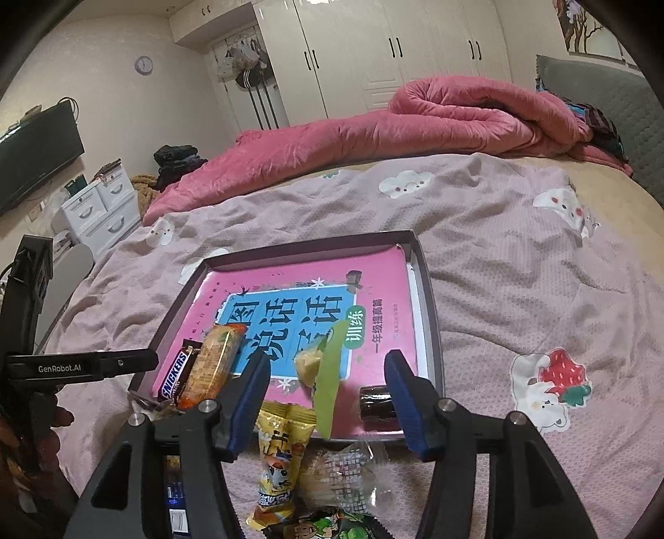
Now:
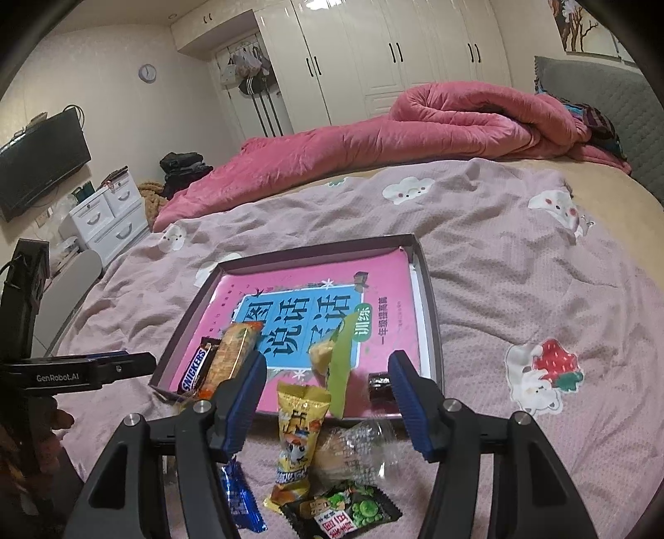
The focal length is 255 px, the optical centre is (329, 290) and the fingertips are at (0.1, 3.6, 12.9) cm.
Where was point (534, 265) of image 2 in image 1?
[541, 268]
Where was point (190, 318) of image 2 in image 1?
[173, 318]
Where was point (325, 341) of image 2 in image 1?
[313, 349]
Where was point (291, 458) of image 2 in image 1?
[273, 481]
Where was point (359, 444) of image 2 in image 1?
[348, 471]
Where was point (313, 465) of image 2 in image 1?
[298, 488]
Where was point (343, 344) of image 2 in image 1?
[332, 353]
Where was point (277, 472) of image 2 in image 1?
[259, 492]
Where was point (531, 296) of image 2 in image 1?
[539, 302]
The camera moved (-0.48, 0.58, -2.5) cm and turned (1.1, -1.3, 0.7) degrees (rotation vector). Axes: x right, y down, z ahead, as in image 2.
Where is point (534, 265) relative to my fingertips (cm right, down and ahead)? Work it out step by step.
Same point in image 1: (541, 268)
Lens distortion: too large to triangulate
Depth by eye ≈ 22.8 cm
Right of the camera ≈ 24.3 cm
Down from the camera ≈ -2.9 cm
Offset = (right, down, depth) − fingertips = (24.3, -2.9, 22.8) − (0.1, 3.6, 12.9) = (24.2, -6.5, 9.9) cm
If I closed now, would that point be between the fingertips? no
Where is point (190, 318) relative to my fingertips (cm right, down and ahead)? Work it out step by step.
Same point in image 1: (173, 318)
Lens distortion: too large to triangulate
Depth by eye ≈ 31.4 cm
Right of the camera ≈ -19.1 cm
Down from the camera ≈ 3.9 cm
Offset = (right, down, depth) − fingertips = (-19.1, 3.9, 31.4) − (0.1, 3.6, 12.9) = (-19.2, 0.3, 18.5) cm
If I closed now, would that point be between the fingertips? no
